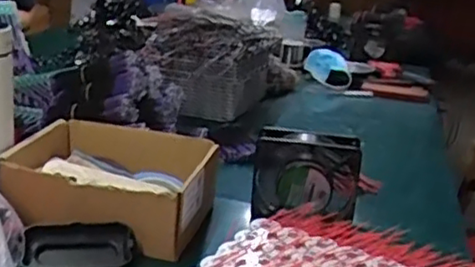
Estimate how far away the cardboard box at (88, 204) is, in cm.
79.3
